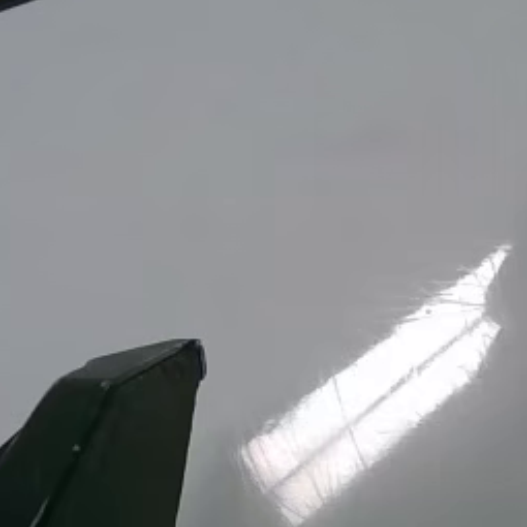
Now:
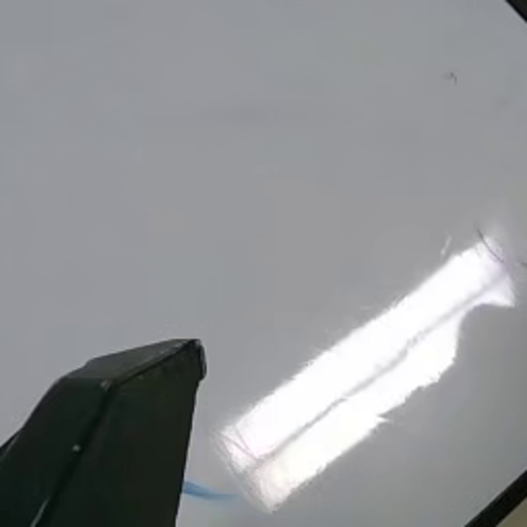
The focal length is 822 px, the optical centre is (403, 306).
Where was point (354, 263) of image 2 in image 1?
[510, 318]
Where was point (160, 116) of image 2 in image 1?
[267, 145]
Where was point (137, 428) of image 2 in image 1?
on the gripper
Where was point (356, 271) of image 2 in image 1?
[513, 328]
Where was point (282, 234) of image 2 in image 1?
[423, 285]
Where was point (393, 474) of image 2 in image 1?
out of view
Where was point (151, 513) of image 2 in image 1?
on the gripper
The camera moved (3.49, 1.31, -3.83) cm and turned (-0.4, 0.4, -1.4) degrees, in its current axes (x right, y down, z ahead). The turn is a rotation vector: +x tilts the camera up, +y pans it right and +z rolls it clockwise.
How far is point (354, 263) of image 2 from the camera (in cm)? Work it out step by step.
Match in image 1: (510, 318)
Lens distortion: small
Corrected for the turn = (510, 318) rotated by (0.4, -0.4, 1.4) degrees = (504, 315)
Disparity in x = 504 − 354 = 150 px
Pixels from centre = 504 − 403 = 101 px
Depth = (focal length × move right − pixels from centre × move ahead) / disparity = (822 × 3.49 − 101 × (-3.83)) / 150 = (2868.78 − (-386.83)) / 150 = 3255.61 / 150 = 21.7 cm
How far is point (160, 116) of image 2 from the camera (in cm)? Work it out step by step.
Match in image 1: (267, 145)
Lens distortion: small
Corrected for the turn = (267, 145) rotated by (0.4, -0.4, 1.4) degrees = (265, 135)
Disparity in x = 265 − 160 = 105 px
Pixels from centre = 265 − 403 = -138 px
Depth = (focal length × move right − pixels from centre × move ahead) / disparity = (822 × 3.49 − (-138) × (-3.83)) / 105 = (2868.78 − 528.54) / 105 = 2340.24 / 105 = 22.3 cm
